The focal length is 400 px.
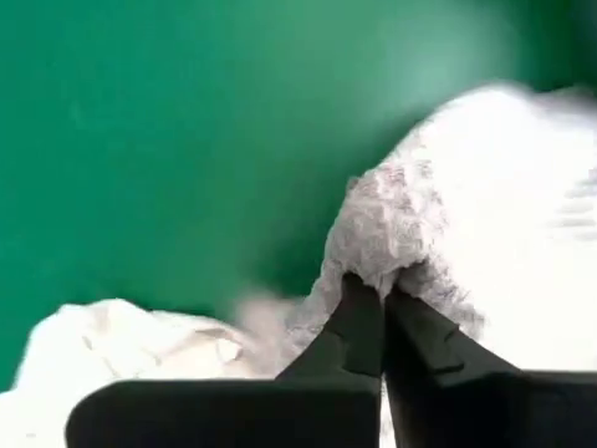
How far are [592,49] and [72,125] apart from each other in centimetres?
24.9

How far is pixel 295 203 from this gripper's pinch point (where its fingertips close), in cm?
9.8

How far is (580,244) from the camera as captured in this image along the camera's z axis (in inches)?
6.71

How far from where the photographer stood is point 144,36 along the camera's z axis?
196mm

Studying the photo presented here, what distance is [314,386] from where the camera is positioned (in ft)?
0.12

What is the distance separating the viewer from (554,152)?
0.17 m

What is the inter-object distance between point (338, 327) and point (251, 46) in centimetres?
15.8

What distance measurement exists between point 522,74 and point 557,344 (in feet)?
0.42

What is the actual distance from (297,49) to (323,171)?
0.06 metres

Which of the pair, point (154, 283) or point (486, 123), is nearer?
point (486, 123)

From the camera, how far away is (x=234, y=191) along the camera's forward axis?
0.659 feet

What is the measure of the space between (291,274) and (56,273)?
0.393ft

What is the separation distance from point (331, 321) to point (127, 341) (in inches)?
6.41

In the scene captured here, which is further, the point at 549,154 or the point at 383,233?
the point at 549,154

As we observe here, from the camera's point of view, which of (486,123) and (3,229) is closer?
(486,123)

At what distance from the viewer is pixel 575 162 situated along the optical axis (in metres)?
0.17

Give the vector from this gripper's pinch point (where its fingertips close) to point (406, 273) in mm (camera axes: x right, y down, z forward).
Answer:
(5, -7, -11)

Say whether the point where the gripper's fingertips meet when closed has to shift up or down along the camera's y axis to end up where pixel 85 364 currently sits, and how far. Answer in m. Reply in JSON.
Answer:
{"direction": "down", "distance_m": 0.050}

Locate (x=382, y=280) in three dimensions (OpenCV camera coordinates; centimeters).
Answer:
(2.1, 1.4, 9.9)

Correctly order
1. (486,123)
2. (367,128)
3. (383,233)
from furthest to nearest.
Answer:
(367,128)
(486,123)
(383,233)

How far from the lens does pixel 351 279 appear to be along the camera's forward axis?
0.348 ft

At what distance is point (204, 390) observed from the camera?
0.04 metres

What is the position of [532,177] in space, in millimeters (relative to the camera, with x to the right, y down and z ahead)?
(103, -21, 167)

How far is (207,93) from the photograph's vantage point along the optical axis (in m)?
0.20

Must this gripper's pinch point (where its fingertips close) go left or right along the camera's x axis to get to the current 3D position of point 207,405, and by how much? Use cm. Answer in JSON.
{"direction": "left", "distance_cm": 3.0}

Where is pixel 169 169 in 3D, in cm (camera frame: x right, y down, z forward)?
(-6.2, -2.6, 20.3)

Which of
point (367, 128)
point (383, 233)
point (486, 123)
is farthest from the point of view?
point (367, 128)
